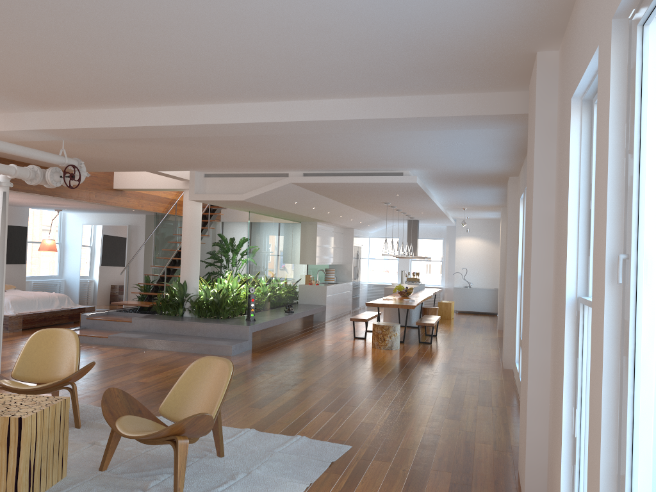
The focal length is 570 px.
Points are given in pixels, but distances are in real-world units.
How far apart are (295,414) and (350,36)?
3463 mm

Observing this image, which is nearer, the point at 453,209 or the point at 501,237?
the point at 501,237

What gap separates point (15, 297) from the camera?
406 inches

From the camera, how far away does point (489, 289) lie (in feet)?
52.4

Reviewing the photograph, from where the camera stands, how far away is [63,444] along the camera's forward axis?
144 inches

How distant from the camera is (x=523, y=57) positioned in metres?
3.59

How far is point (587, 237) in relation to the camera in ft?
9.23

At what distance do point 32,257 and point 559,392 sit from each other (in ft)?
43.6

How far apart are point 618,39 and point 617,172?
1.47 feet

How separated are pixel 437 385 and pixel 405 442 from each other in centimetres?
223

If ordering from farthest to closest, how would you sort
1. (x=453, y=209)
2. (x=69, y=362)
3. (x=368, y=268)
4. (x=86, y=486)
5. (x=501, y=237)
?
(x=368, y=268), (x=453, y=209), (x=501, y=237), (x=69, y=362), (x=86, y=486)

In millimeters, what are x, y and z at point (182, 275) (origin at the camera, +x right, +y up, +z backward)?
(-2527, -505, -9849)

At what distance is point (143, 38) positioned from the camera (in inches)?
138

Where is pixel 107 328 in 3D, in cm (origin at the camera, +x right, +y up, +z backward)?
(-367, -138, -947)

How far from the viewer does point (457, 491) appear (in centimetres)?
369

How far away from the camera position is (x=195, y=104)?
503 cm

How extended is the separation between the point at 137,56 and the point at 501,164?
15.6 feet

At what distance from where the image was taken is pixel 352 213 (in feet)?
41.3

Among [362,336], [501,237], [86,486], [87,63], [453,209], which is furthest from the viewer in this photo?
[453,209]

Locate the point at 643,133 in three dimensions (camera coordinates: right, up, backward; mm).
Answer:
(988, 352, -1780)

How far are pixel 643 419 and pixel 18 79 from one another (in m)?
4.72

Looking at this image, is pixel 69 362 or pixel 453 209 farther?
pixel 453 209
